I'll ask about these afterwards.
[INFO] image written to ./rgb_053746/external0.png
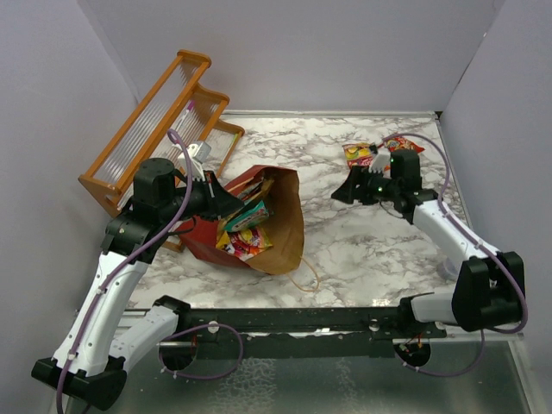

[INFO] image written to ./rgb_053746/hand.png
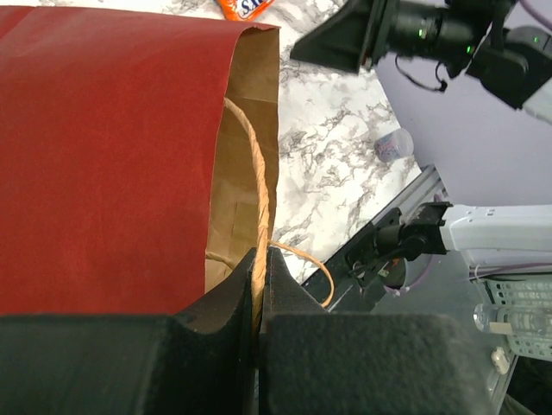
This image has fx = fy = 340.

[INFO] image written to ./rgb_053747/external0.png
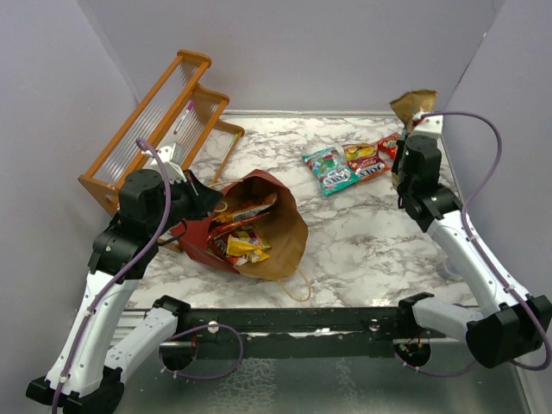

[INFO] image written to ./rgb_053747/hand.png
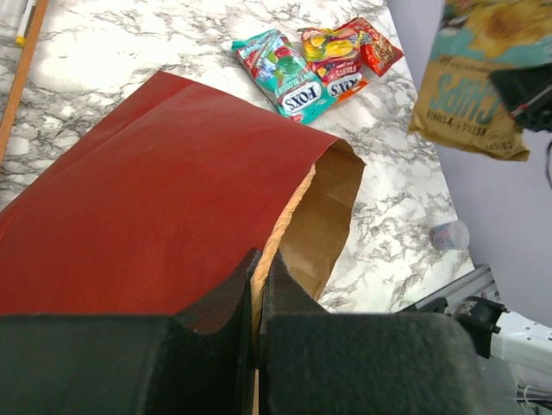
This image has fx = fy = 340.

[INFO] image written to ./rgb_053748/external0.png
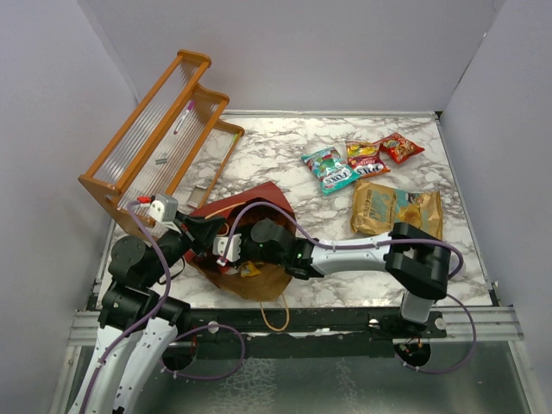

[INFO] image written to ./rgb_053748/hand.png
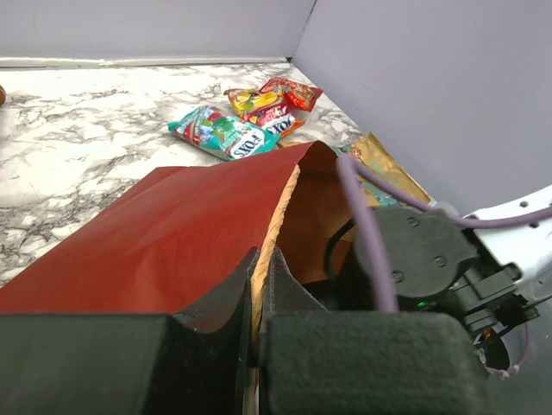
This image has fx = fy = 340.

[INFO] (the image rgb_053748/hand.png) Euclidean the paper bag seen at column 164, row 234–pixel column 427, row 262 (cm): 14.3
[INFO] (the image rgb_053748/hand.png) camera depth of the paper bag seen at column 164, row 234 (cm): 18.6
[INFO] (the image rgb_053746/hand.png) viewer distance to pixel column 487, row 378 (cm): 79.6
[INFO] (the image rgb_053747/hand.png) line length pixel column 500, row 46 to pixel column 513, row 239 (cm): 47.6
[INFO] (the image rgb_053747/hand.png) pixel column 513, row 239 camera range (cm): 74.9
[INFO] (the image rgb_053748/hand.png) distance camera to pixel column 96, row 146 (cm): 51.5
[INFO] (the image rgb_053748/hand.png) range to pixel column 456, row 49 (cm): 72.0
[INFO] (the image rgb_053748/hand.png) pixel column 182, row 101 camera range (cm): 66.9
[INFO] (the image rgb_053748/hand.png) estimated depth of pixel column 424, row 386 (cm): 2.9
